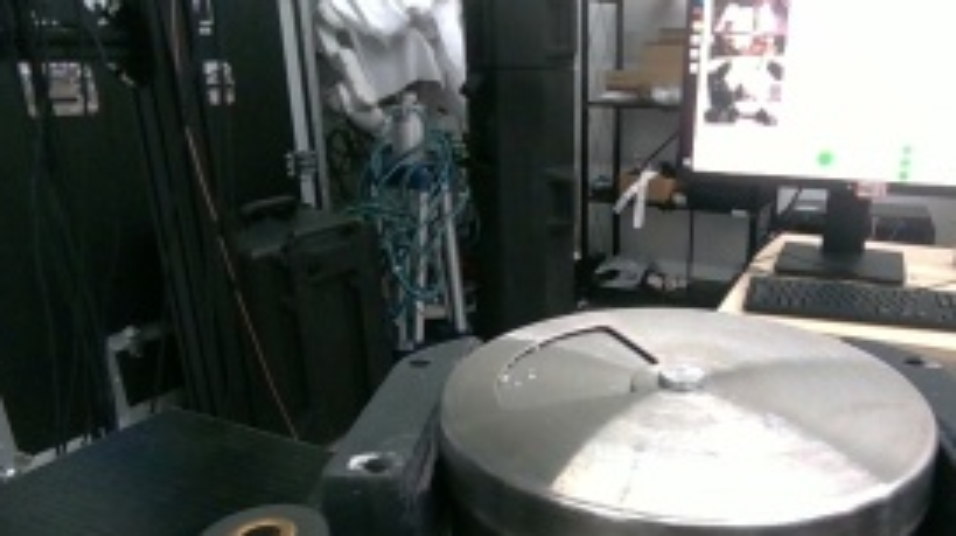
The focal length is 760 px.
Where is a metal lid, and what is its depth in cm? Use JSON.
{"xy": [688, 450], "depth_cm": 7.3}
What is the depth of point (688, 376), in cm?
8.4
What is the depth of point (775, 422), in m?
0.08
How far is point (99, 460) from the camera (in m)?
0.26
